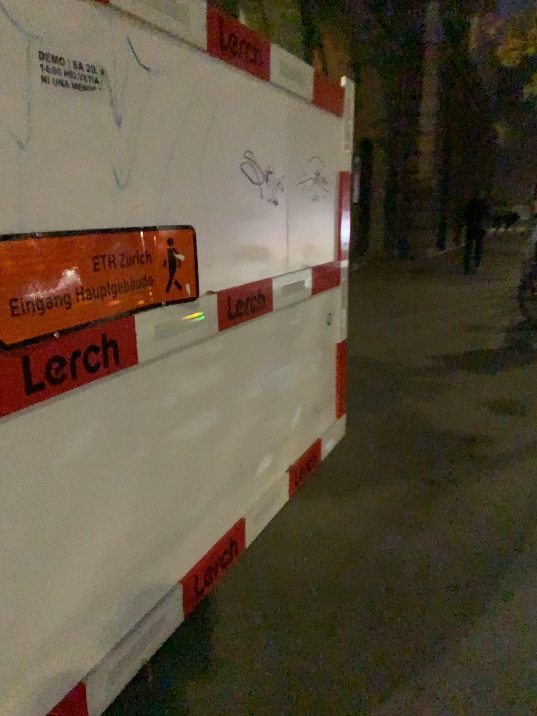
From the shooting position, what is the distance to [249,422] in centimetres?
258

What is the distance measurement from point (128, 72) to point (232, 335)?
1054 millimetres

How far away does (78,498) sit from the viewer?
159cm

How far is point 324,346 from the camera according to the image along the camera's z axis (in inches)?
136

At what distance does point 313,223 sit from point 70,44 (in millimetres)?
1849

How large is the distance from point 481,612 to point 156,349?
1.51 m

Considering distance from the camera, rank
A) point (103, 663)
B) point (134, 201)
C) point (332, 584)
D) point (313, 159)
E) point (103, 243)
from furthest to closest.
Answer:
point (313, 159), point (332, 584), point (134, 201), point (103, 243), point (103, 663)

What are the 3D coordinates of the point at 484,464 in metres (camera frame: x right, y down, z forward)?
(1.24, 0.66, 3.40)

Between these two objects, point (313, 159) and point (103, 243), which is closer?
point (103, 243)

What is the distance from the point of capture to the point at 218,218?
2.18 meters

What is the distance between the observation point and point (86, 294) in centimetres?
153

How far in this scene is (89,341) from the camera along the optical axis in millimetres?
1564

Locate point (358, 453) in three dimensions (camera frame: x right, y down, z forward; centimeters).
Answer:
(55, 62, 358)

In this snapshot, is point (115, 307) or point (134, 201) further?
point (134, 201)

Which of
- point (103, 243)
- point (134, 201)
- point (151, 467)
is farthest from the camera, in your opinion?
point (151, 467)

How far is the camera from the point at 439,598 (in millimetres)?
2232

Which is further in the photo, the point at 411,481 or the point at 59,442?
the point at 411,481

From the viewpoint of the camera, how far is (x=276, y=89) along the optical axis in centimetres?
254

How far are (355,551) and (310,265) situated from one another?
145 centimetres

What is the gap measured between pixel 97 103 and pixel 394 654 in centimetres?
189

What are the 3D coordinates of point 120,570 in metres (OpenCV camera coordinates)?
(-0.44, 0.67, 1.78)

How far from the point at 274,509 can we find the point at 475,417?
1.98 metres

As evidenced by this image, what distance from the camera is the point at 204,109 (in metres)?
2.01
